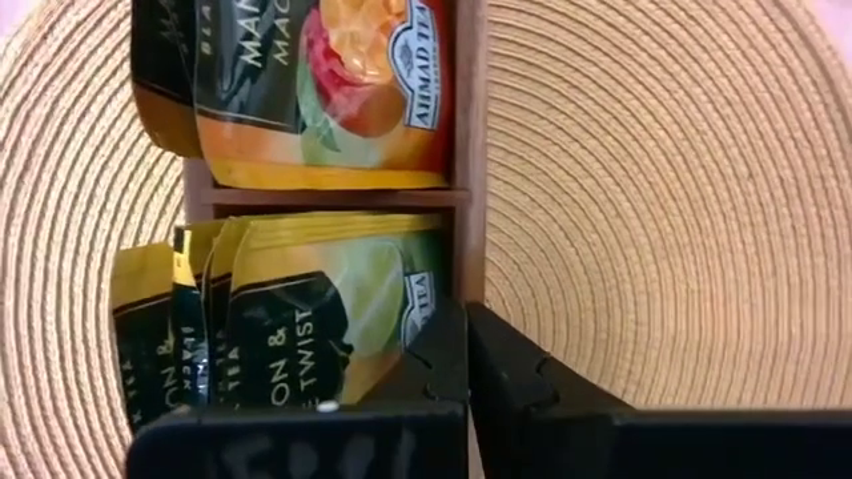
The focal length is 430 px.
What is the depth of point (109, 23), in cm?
15.2
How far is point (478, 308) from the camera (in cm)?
10.0
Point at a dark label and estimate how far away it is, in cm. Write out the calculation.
Location: (288, 323)
Opposite edges: (238, 353), (345, 332)
Apparent span = √((345 − 238)² + (353 − 332)²) = 109 px
Real span ≈ 2.2 cm
Depth = focal length × real span / apparent span = 430 × 2.2 / 109 = 8.7 cm
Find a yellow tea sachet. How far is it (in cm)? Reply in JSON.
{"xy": [140, 285], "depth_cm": 7.9}
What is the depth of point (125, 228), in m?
0.159
